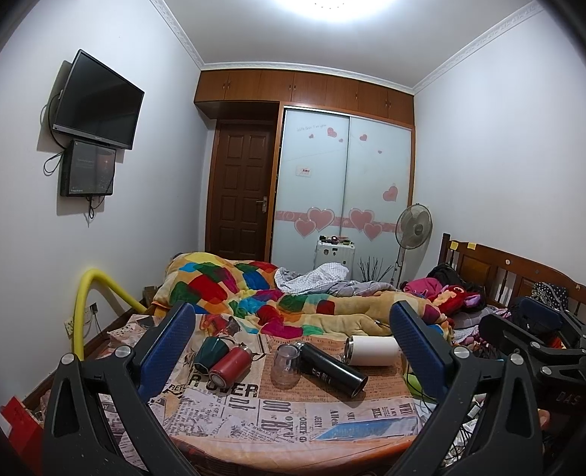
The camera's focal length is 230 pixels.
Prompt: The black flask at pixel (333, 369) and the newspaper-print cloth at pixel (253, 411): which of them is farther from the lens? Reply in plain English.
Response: Comparing the black flask at pixel (333, 369) with the newspaper-print cloth at pixel (253, 411), the object at greater depth is the black flask.

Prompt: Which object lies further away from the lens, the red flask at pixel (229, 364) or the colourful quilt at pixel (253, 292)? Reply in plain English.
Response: Checking the red flask at pixel (229, 364) against the colourful quilt at pixel (253, 292), the farther from the camera turns out to be the colourful quilt.

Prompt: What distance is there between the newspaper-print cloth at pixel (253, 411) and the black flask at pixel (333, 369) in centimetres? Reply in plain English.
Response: The actual distance between the newspaper-print cloth at pixel (253, 411) and the black flask at pixel (333, 369) is close to 20.3 cm.

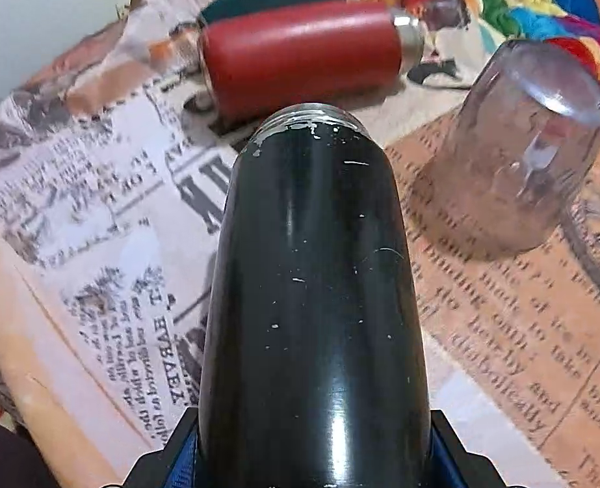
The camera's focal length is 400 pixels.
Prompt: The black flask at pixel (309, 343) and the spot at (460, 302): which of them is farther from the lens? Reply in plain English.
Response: Comparing the black flask at pixel (309, 343) with the spot at (460, 302), the object at greater depth is the spot at (460, 302).

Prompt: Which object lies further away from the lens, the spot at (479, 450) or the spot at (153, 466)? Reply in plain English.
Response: Checking the spot at (479, 450) against the spot at (153, 466), the farther from the camera turns out to be the spot at (479, 450).

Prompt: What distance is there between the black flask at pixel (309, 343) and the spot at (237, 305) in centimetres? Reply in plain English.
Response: The actual distance between the black flask at pixel (309, 343) and the spot at (237, 305) is close to 2.2 cm.

